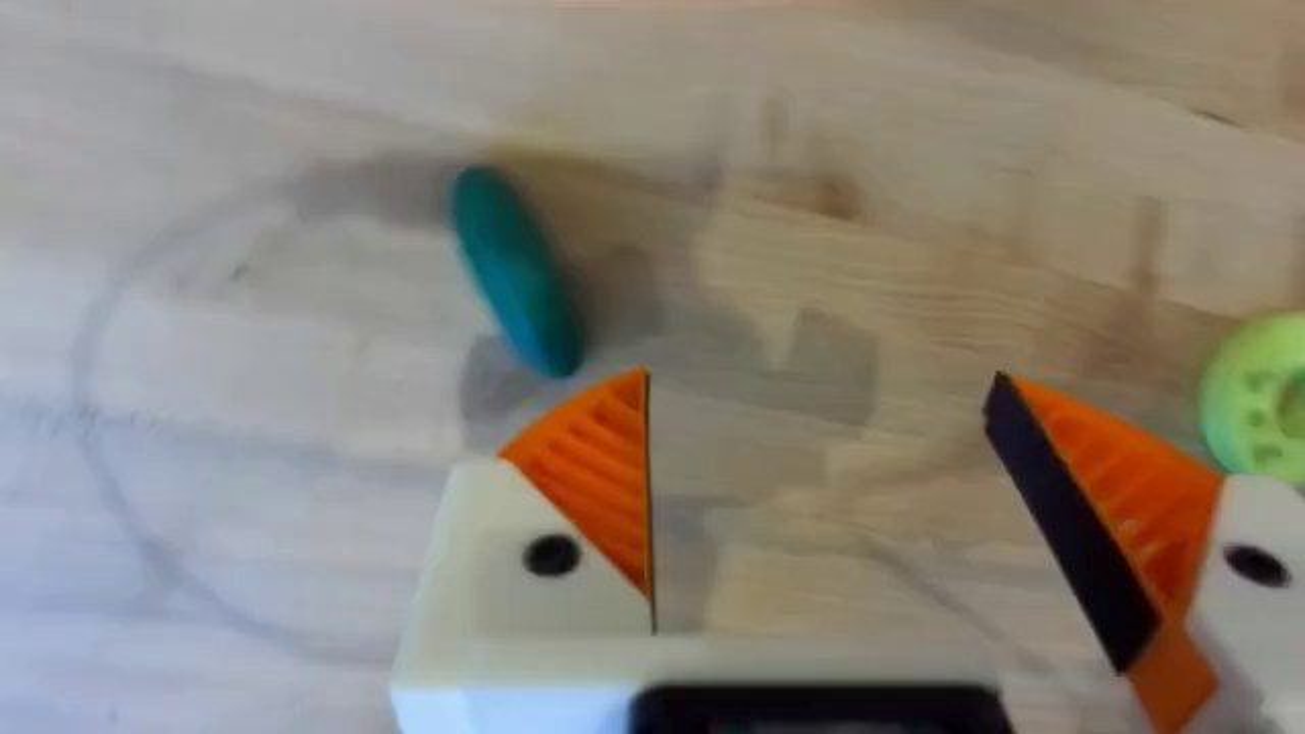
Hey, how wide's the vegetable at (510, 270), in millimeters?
Something like 32 mm.
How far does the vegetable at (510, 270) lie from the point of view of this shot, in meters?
About 0.279 m.
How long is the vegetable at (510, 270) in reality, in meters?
close to 0.088 m
